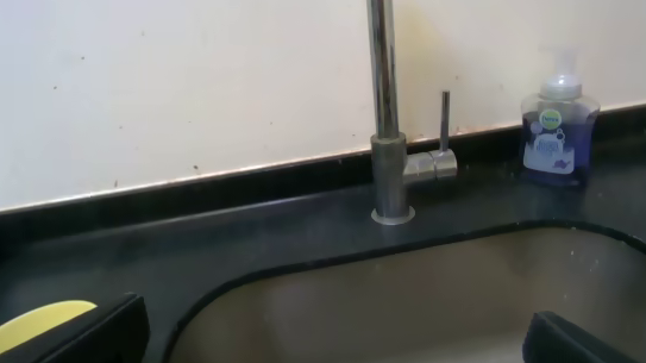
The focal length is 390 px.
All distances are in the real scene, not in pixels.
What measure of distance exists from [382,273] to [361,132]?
0.191 meters

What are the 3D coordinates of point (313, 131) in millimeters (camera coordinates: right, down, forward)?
(-12, -64, 505)

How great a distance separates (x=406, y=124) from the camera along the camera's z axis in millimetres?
516

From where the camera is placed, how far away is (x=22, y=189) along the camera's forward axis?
1.599 feet

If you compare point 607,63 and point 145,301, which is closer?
point 145,301

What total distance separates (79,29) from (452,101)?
44.9 centimetres

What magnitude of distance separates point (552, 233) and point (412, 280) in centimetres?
16.1

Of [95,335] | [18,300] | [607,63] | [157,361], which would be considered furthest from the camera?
[607,63]

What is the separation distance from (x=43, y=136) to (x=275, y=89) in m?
0.278

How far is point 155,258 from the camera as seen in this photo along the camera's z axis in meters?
0.434

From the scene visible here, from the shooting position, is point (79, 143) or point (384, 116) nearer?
point (384, 116)

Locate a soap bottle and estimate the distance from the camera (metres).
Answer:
(557, 130), 0.450 metres

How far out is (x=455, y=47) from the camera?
485 millimetres

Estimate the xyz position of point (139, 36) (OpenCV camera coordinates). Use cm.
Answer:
(-20.4, -16.2, 44.3)

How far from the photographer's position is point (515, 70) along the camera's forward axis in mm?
505

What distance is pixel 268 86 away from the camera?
18.81 inches

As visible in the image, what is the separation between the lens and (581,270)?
0.410m

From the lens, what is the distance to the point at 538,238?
0.417m
